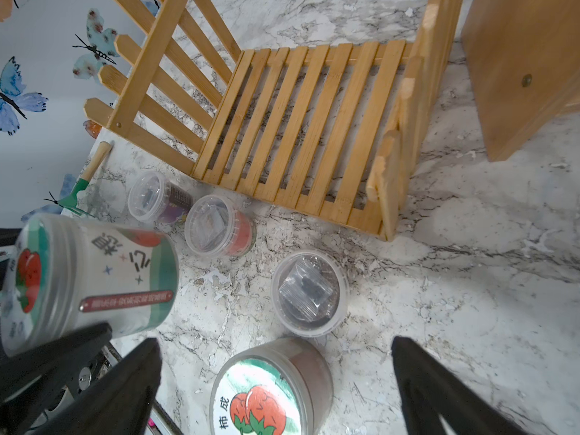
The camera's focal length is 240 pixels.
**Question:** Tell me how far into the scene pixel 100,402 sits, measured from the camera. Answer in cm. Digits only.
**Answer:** 6.3

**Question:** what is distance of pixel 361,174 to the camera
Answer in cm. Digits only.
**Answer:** 26.9

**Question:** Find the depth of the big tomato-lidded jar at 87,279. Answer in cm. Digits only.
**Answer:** 13.2

